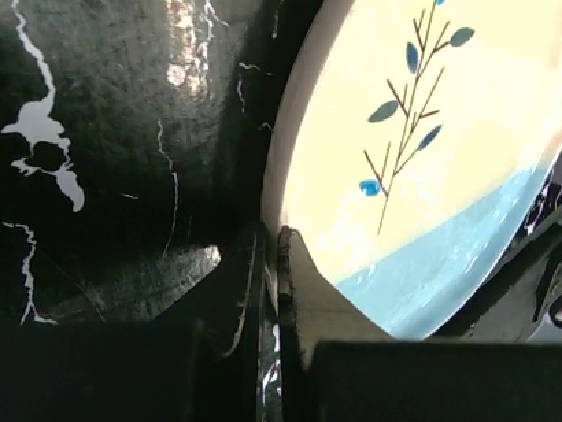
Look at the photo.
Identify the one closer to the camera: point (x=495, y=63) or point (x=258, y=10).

point (x=258, y=10)

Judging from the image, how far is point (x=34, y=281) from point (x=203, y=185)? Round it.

approx. 0.04 m

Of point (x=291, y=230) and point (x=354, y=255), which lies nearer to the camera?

point (x=291, y=230)

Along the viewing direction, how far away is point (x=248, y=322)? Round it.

approx. 0.08 m

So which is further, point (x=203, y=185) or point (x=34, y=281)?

point (x=203, y=185)

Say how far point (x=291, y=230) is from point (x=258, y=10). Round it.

approx. 0.05 m

